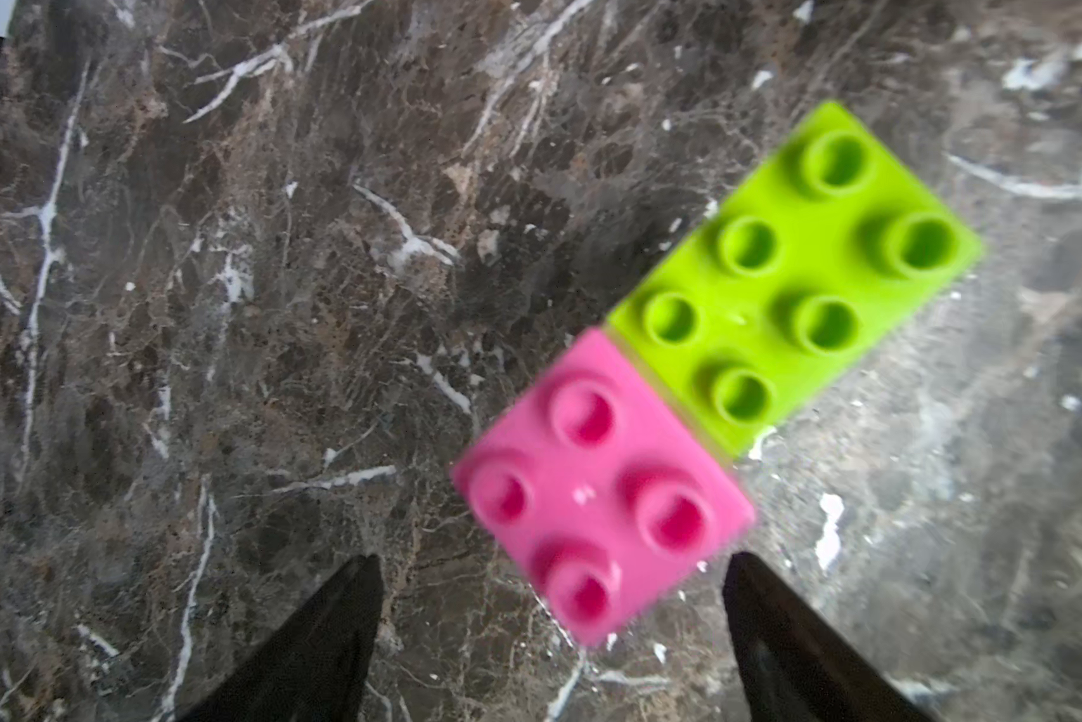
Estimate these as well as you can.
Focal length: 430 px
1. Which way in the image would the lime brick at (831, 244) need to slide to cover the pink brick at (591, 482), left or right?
Left.
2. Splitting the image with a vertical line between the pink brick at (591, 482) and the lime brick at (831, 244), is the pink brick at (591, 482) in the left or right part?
Left.
